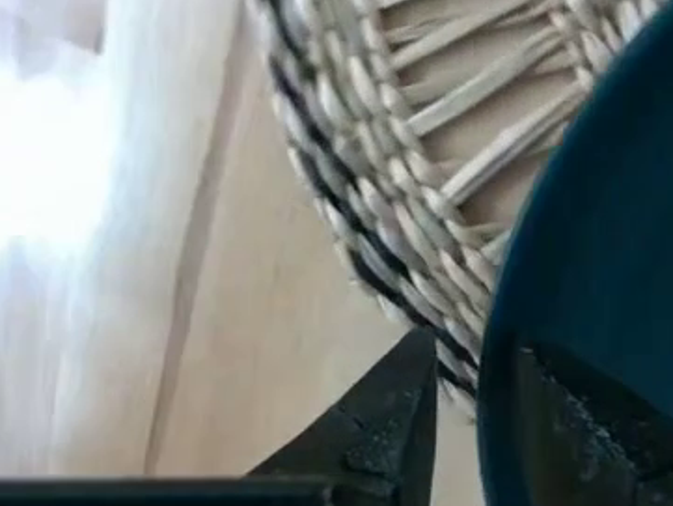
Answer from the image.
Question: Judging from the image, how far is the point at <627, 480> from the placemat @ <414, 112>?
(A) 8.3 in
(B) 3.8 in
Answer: (B) 3.8 in

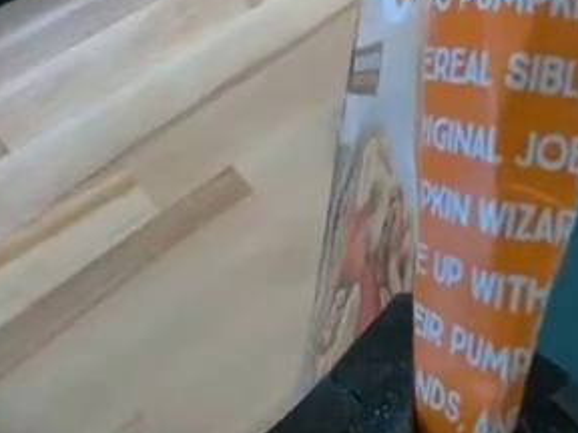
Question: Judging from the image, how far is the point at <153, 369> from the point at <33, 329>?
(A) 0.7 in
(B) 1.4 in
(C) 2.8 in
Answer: (C) 2.8 in

